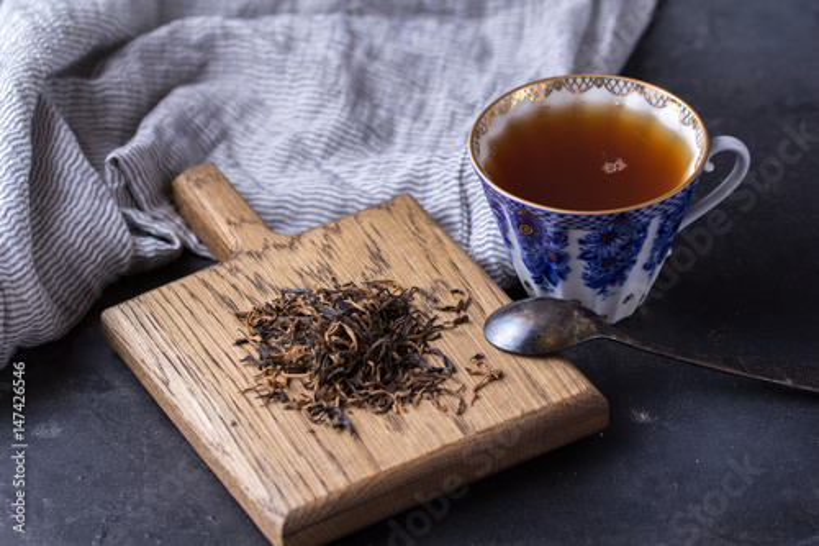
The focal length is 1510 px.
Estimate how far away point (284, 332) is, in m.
0.60
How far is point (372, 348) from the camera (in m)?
0.58
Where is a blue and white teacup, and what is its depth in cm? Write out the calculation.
Position in the image: (600, 235)
Edges: (528, 291), (682, 100)
Size in pixels = sqrt((682 - 528)**2 + (291 - 100)**2) = 245 px
Real size ~ 9.7 cm
Depth = focal length * real size / size in pixels = 1510 * 9.7 / 245 = 59.8 cm
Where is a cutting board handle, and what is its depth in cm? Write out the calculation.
Position in the image: (218, 212)
Edges: (179, 176), (261, 248)
Size in pixels = sqrt((261 - 179)**2 + (248 - 176)**2) = 109 px
Real size ~ 4.8 cm
Depth = focal length * real size / size in pixels = 1510 * 4.8 / 109 = 66.5 cm
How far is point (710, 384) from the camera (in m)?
0.60
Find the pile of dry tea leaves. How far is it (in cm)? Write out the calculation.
Position in the image: (354, 350)
Edges: (239, 343), (502, 373)
Size in pixels = sqrt((502 - 239)**2 + (373 - 343)**2) = 265 px
Real size ~ 10.2 cm
Depth = focal length * real size / size in pixels = 1510 * 10.2 / 265 = 58.1 cm
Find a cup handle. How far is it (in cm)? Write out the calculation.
Position in the image: (726, 182)
Edges: (683, 228), (741, 141)
Size in pixels = sqrt((741 - 683)**2 + (228 - 141)**2) = 105 px
Real size ~ 4.2 cm
Depth = focal length * real size / size in pixels = 1510 * 4.2 / 105 = 60.4 cm
